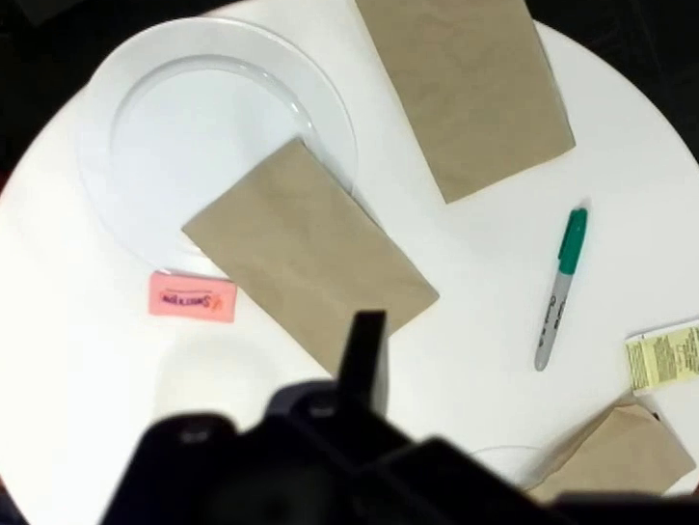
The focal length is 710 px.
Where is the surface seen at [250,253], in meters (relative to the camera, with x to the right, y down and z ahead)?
(-0.070, -0.007, 0.520)

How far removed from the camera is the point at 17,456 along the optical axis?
0.587 metres

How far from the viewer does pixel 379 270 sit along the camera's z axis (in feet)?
1.736

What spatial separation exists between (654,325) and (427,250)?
0.198 m

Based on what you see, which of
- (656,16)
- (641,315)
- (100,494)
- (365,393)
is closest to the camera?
(365,393)

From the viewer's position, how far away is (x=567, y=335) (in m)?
0.551

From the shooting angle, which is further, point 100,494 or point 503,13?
point 100,494

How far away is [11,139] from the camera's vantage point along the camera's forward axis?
1241 mm

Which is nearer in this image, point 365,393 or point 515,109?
point 365,393

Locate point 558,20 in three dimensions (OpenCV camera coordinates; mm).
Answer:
(354, -411, 1164)

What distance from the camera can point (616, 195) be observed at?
511 mm

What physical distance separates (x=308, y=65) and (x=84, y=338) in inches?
10.31

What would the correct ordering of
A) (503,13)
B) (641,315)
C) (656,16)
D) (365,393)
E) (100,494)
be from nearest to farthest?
1. (365,393)
2. (503,13)
3. (641,315)
4. (100,494)
5. (656,16)

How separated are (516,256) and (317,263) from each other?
0.490 ft

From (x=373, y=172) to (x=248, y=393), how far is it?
20.1 centimetres

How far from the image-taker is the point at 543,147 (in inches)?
19.50

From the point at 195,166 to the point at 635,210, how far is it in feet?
1.058

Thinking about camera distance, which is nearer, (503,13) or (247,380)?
(503,13)

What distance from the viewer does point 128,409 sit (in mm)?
575

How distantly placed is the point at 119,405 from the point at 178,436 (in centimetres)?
49.6

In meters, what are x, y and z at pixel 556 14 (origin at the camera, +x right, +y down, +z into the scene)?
(0.350, -0.420, 1.163)

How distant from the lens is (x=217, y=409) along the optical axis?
1.879 feet

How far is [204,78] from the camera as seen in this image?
0.484 m
